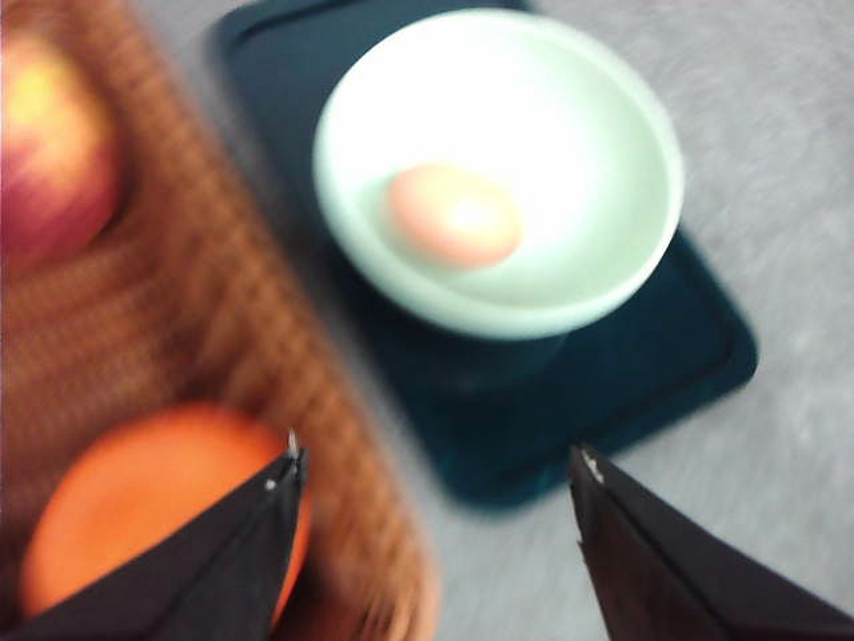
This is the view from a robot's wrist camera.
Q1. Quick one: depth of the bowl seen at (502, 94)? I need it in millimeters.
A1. About 285 mm from the camera.

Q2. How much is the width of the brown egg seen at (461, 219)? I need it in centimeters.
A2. I'd estimate 4.2 cm.

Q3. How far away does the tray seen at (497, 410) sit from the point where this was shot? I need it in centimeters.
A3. Roughly 26.3 cm.

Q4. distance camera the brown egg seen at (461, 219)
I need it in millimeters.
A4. It's about 254 mm away.

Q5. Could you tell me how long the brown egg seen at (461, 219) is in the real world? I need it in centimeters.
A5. It comes to about 6.2 cm.

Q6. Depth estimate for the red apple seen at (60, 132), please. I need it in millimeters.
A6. About 199 mm from the camera.

